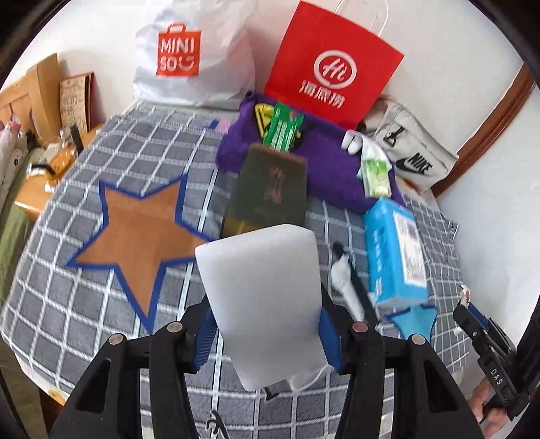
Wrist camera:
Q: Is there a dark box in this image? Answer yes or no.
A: Yes.
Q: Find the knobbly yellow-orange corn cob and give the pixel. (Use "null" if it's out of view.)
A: null
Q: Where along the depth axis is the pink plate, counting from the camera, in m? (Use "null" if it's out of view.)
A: null
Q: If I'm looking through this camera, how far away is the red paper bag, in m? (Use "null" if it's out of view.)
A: 0.302
